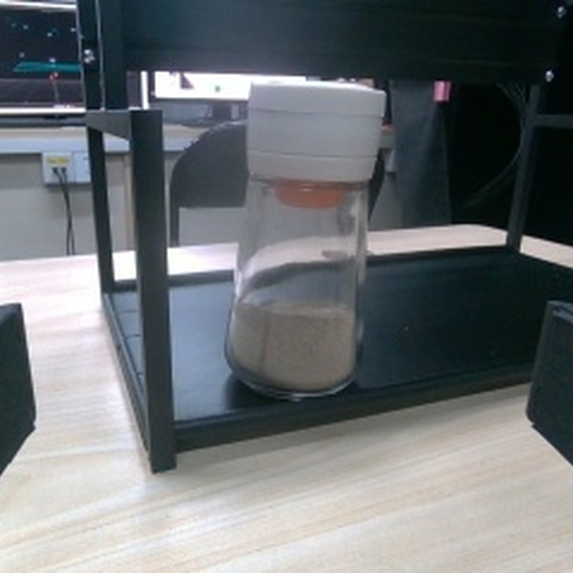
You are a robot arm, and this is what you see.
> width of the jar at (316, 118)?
approximately 7 cm
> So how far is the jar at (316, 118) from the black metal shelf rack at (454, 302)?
approximately 27 cm
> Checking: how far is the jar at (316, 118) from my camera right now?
approximately 24 cm
